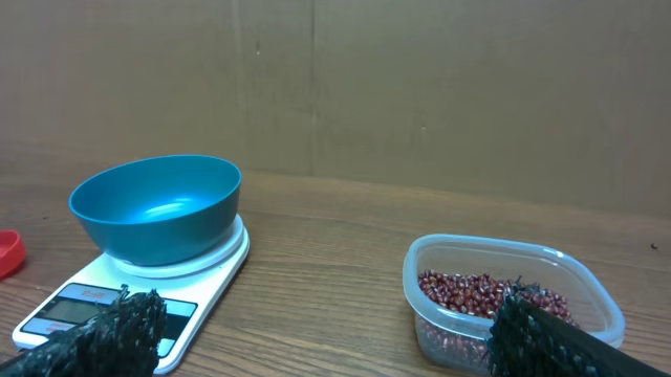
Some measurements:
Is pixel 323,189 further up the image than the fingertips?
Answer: Yes.
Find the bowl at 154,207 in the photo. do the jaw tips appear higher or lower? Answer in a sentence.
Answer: In the photo, the jaw tips appear lower than the bowl at 154,207.
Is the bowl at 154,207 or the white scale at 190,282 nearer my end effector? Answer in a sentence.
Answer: Comparing distances from the fingertips to the bowl at 154,207 and to the white scale, the shorter one belongs to the white scale.
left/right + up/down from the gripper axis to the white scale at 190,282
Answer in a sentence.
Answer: Aligning the claw with the white scale at 190,282 in the gripper's own frame takes 144 mm left and 158 mm down.
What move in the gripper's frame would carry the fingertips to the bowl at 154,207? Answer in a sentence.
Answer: The hand-frame displacement from the fingertips to the bowl at 154,207 is 225 mm left, 129 mm down and 302 mm forward.
